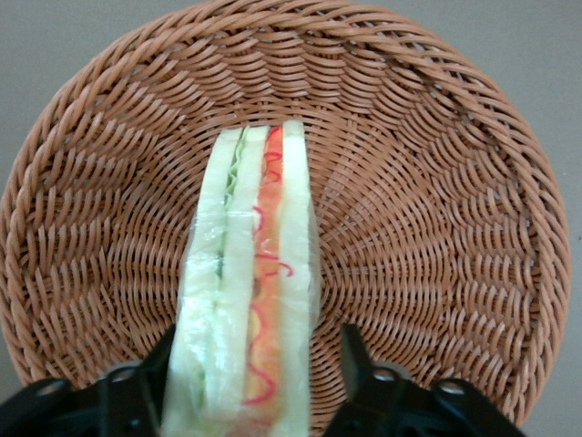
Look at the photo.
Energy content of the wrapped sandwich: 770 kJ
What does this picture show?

A wrapped sandwich with a red squiggle on its packaging lies in a round woven basket, between the black jaws of a gripper.

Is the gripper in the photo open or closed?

Open

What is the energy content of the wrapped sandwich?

770 kJ

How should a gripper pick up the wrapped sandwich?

Hold it gently by its sides so that the soft bread isn't crushed.

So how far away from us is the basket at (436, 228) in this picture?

About 21.4 centimetres.

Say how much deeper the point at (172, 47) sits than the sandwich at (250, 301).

About 3.5 centimetres.

